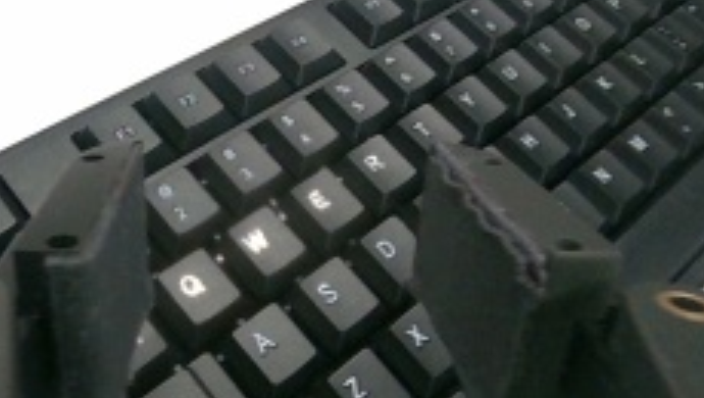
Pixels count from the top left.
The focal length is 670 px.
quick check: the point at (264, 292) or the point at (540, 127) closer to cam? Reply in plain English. The point at (264, 292), I think.
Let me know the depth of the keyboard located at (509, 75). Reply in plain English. About 197 mm from the camera.
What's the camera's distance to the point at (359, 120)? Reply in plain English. Approximately 171 mm.
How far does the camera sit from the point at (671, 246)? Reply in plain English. 183 mm or so.
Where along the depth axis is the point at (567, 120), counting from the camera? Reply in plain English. It's roughly 194 mm from the lens.
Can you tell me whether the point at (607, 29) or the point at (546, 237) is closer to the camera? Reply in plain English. Should be the point at (546, 237).
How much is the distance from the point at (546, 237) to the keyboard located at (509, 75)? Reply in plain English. Roughly 117 mm in a straight line.
